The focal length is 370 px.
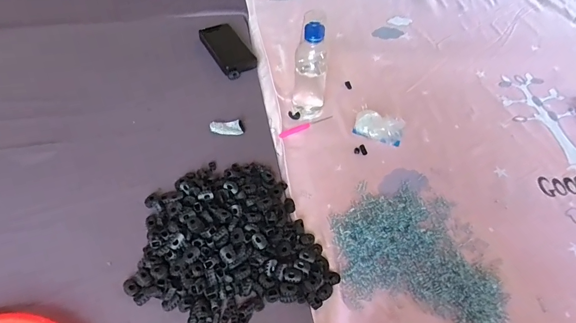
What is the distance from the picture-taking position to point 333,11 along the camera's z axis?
3.113 ft

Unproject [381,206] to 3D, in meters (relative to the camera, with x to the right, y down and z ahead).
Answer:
(0.139, 0.066, 0.545)

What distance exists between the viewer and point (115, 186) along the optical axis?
576 millimetres

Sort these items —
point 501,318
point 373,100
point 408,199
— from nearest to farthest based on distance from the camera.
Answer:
1. point 501,318
2. point 408,199
3. point 373,100

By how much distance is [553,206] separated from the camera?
0.585 meters

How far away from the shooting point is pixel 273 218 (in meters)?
0.510

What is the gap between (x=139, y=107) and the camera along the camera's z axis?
26.63 inches

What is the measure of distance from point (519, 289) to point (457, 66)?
50.9 cm

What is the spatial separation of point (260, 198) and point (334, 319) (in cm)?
18.9

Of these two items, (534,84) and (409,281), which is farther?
(534,84)

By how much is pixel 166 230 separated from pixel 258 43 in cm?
51.3

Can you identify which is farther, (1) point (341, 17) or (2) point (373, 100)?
(1) point (341, 17)

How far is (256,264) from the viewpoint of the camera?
1.527ft

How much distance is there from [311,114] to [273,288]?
0.360 meters

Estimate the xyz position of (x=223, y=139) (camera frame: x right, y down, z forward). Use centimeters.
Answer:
(-11.2, -3.9, 63.0)

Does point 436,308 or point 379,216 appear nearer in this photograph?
point 436,308

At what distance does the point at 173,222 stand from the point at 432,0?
92.8cm

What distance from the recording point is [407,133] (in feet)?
2.198

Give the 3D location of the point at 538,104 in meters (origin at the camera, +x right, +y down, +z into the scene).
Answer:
(0.506, -0.114, 0.739)

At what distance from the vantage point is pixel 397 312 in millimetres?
464

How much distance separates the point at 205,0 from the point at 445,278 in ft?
2.856

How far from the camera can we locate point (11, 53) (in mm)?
723

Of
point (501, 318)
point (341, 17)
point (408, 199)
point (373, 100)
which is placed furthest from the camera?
point (341, 17)
